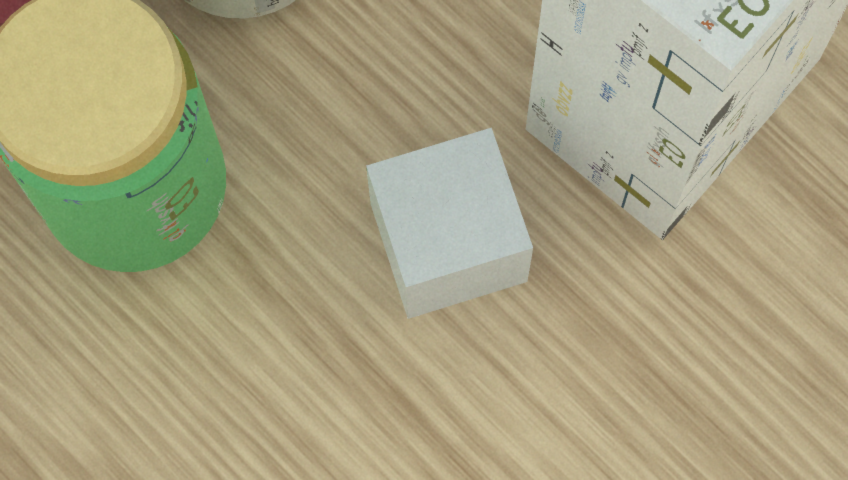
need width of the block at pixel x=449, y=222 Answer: 1.9 inches.
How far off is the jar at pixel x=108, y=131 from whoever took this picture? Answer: 23.4 inches.
